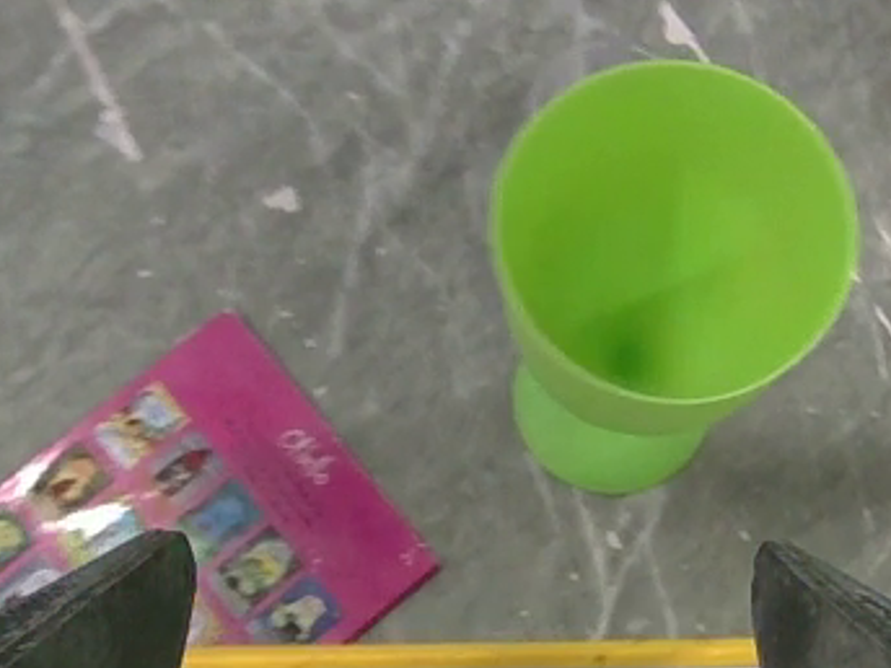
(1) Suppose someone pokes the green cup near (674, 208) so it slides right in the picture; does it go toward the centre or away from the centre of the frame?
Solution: Away from the centre
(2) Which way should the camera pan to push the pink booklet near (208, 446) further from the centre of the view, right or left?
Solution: Right
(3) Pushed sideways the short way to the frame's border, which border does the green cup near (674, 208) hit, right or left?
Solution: Right
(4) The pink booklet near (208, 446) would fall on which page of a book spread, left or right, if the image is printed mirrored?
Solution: Right
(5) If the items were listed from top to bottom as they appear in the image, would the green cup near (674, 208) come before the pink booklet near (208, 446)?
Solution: Yes
